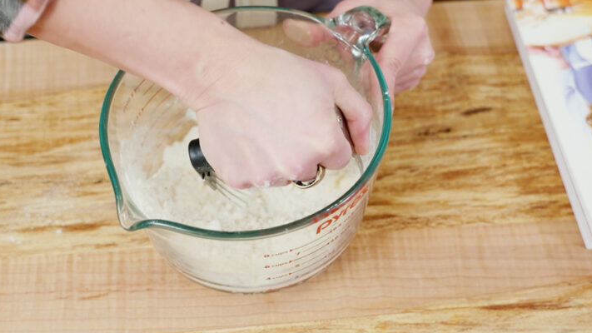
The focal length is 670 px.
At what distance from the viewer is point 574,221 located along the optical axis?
670 mm

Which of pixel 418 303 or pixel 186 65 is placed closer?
pixel 186 65

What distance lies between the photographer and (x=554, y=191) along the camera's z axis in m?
0.69

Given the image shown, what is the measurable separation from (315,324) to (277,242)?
125 millimetres

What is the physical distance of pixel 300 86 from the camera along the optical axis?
19.5 inches

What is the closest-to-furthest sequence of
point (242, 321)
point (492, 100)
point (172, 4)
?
point (172, 4), point (242, 321), point (492, 100)

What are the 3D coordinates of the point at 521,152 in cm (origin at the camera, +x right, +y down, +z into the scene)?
(24, -1, 71)

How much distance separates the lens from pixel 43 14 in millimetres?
488

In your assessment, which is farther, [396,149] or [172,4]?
[396,149]

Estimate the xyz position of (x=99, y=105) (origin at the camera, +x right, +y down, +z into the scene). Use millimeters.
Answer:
(-214, -67, 736)

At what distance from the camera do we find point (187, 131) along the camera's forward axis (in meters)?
0.65

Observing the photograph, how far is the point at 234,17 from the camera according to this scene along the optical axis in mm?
625

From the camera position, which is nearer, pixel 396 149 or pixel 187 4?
pixel 187 4

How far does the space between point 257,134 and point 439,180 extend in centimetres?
27

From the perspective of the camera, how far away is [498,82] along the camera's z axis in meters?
0.76

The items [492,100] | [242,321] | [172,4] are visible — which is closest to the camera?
[172,4]

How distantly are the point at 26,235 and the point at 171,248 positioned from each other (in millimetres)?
177

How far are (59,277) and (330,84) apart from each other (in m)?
0.32

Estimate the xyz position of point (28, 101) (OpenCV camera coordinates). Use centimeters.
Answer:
(-29, -7, 74)

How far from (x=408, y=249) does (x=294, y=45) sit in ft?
0.74

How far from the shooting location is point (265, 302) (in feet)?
2.05

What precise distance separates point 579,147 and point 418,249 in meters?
0.20

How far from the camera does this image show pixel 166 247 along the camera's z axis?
0.58 meters
